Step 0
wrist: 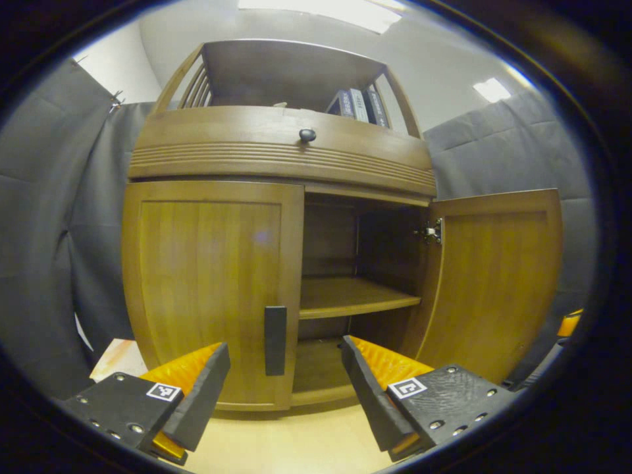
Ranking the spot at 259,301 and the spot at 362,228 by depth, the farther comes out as the spot at 362,228.
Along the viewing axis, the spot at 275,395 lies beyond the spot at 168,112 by 6.2 cm.
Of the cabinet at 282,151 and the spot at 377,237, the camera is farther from the spot at 377,237.
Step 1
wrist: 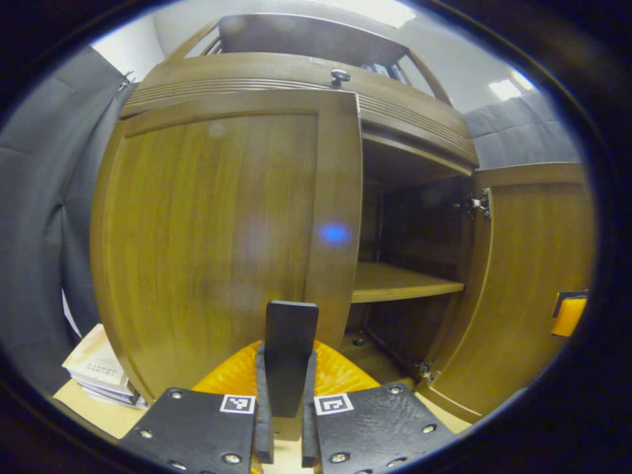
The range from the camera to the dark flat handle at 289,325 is 12.1 cm.
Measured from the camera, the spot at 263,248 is 15.5 cm away.
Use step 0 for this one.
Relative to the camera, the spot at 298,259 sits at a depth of 31.3 cm.
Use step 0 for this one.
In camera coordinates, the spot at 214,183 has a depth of 27.3 cm.
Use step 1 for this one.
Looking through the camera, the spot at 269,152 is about 15.3 cm away.
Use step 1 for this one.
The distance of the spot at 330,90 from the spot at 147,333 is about 33.4 cm.
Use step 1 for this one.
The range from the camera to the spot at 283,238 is 15.5 cm.
